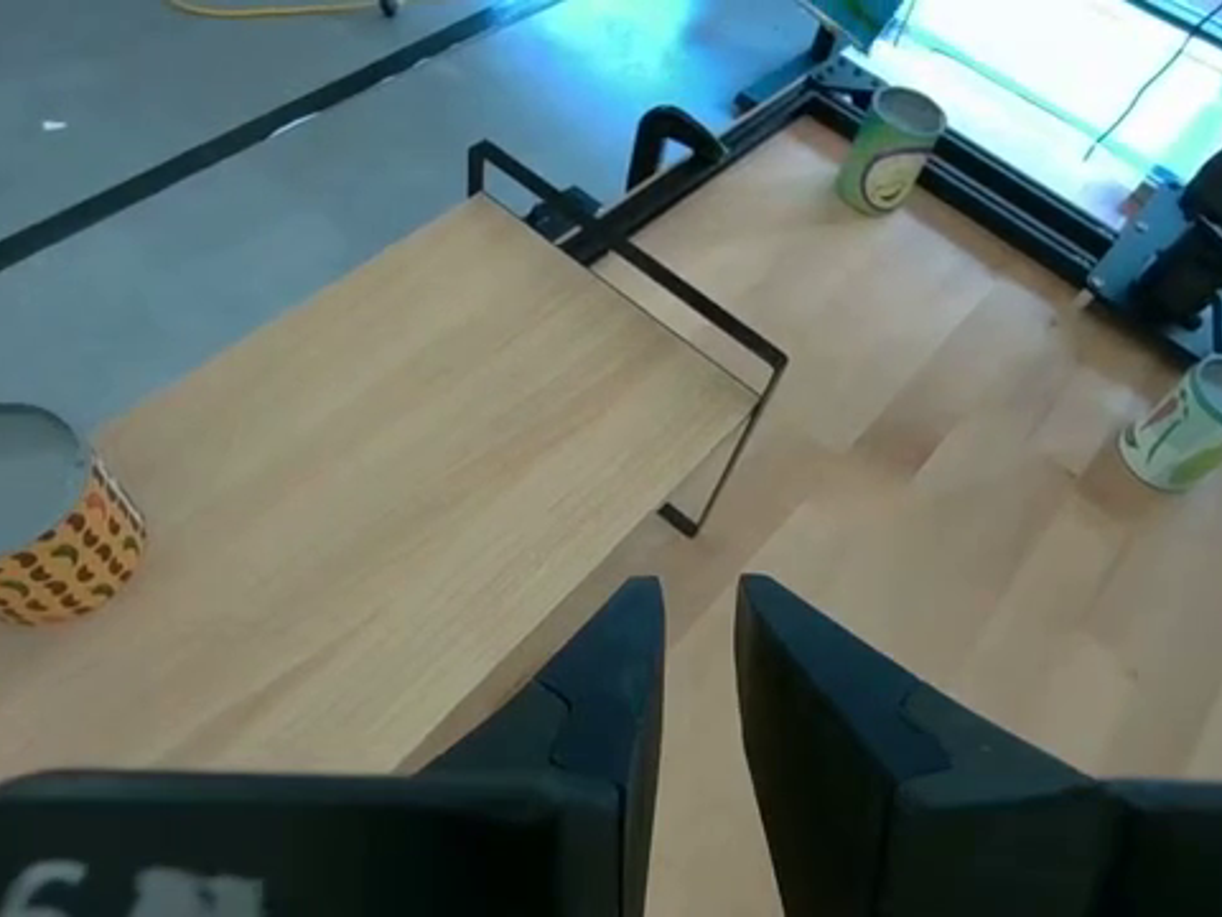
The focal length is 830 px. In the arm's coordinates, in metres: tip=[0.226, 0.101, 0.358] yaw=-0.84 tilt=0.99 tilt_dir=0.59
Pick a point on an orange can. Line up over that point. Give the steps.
Orange can: at (11, 513)
Where the gripper would land: (516, 890)
Offset right in the picture ≈ -0.180 m
Offset up in the picture ≈ 0.098 m
Picture right, in the arm's axes = (cos(yaw), sin(yaw)) = (cos(-0.84), sin(-0.84)) = (0.667, -0.745)
Picture up, in the arm's axes = (-sin(yaw), cos(yaw)) = (0.745, 0.667)
Move = offset right * picture right + offset up * picture up = -0.180 * (0.667, -0.745) + 0.098 * (0.745, 0.667) = (-0.047, 0.199) m
Target = tip + move = (0.226, 0.101) + (-0.047, 0.199) = (0.179, 0.300) m
Distance to move = sqrt((-0.047)^2 + 0.199^2) = 0.204 m
Lined up to begin with (within 0.02 m)? 0.204 >= 0.02, so no
